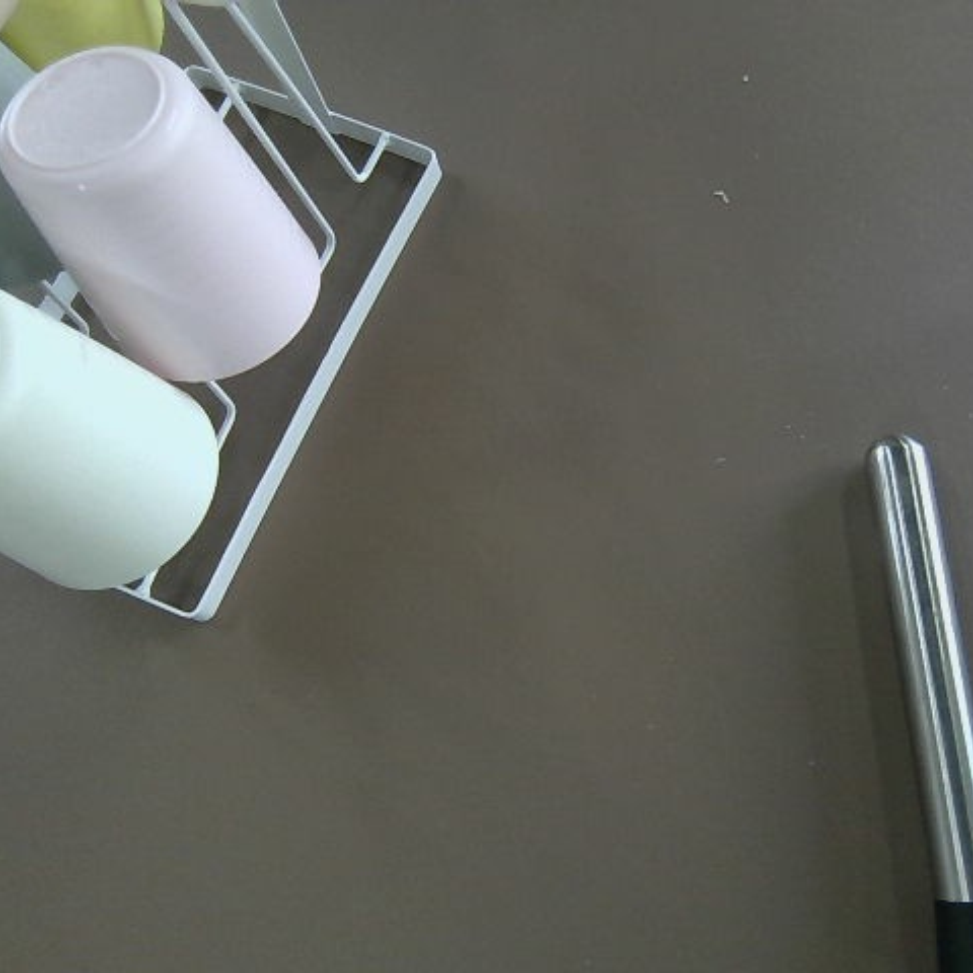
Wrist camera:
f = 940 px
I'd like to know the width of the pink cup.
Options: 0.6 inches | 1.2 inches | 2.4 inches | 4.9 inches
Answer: 2.4 inches
